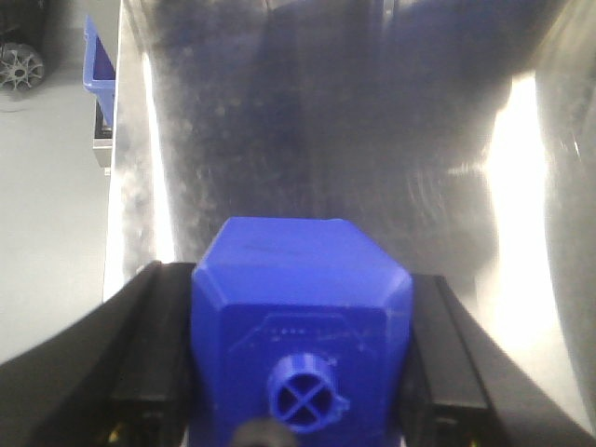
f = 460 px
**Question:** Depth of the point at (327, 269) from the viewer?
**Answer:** 87 mm

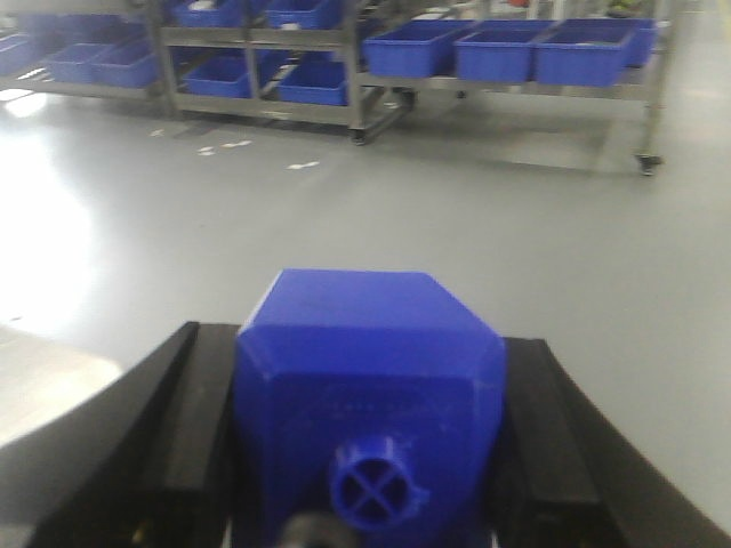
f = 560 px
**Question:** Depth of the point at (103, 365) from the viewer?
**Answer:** 531 mm

